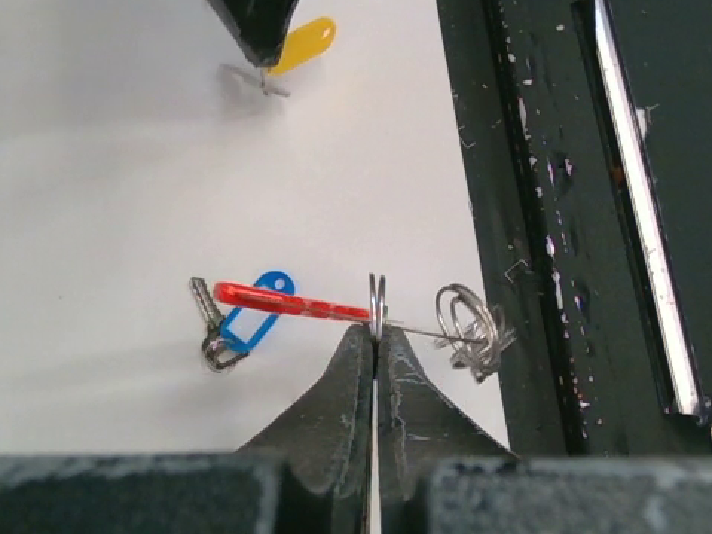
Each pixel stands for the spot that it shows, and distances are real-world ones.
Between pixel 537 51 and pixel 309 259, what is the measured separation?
0.570 feet

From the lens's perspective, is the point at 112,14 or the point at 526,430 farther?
the point at 112,14

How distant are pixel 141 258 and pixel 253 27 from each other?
0.14 meters

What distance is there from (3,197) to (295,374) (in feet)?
0.67

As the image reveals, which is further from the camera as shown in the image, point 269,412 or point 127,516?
point 269,412

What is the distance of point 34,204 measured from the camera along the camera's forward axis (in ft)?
1.23

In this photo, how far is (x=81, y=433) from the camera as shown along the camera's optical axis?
1.125ft

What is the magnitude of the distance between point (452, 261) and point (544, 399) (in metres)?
0.09

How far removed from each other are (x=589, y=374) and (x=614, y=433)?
0.101ft

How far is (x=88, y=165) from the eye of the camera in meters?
0.38

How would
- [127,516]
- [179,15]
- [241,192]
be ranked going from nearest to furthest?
[127,516]
[241,192]
[179,15]

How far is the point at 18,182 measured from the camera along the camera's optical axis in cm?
37.9

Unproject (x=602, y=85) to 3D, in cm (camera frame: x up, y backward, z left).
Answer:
(10.1, -34.9, -13.8)

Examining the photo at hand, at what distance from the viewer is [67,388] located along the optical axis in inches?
13.74

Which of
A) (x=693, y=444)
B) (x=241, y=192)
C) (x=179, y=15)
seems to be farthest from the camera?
(x=179, y=15)

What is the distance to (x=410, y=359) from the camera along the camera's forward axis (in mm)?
122

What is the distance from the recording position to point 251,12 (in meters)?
0.29

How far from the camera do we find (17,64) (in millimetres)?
396

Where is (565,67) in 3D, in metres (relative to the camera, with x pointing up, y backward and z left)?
(0.111, -0.351, -0.118)

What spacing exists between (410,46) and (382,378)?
0.975ft

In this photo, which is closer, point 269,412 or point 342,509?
point 342,509

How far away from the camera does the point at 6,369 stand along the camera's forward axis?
1.167 ft

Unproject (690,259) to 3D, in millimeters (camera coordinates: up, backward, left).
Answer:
(4, -319, -172)
